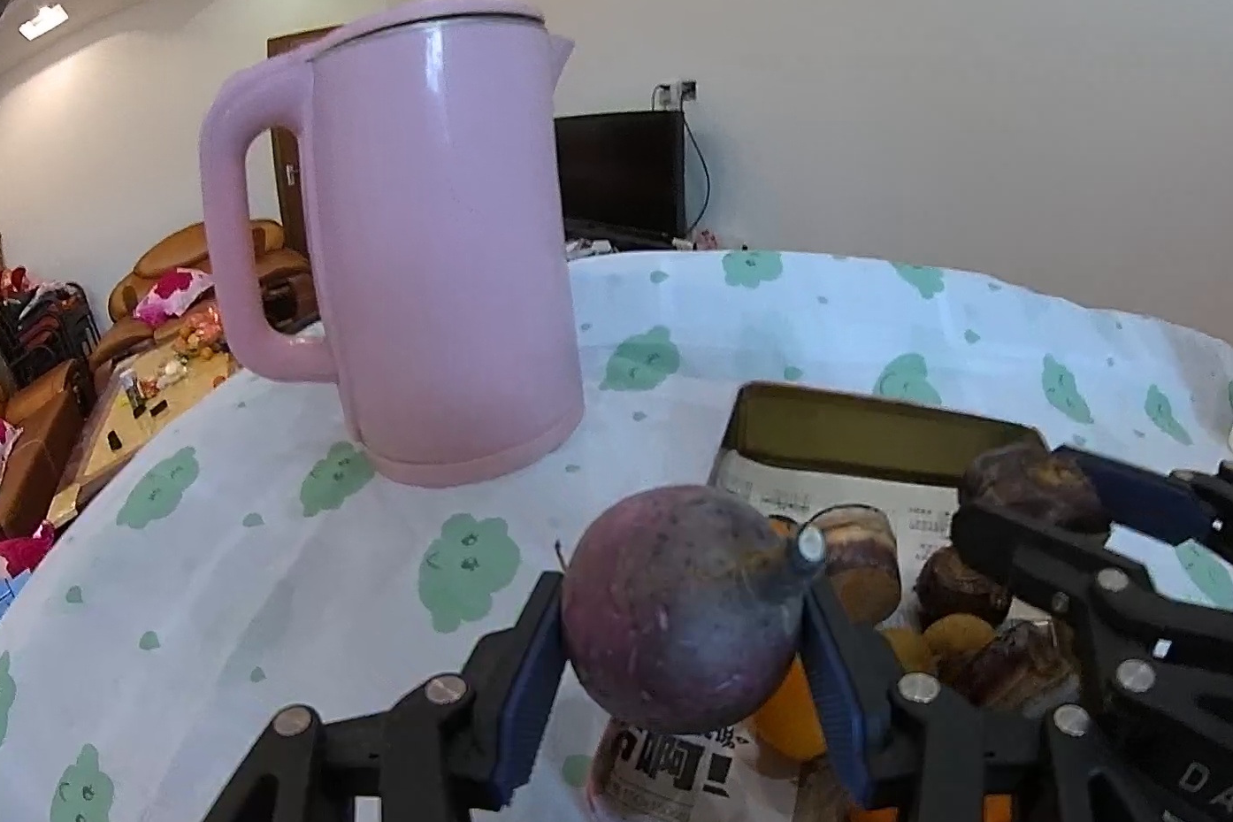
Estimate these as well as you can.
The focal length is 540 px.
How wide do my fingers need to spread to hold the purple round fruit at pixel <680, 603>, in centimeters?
approx. 4.5 cm
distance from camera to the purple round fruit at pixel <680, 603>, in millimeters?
approx. 86 mm
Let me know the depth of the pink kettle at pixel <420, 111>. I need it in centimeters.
approx. 16.8 cm
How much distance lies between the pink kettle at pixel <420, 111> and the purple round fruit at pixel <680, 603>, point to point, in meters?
approx. 0.208 m
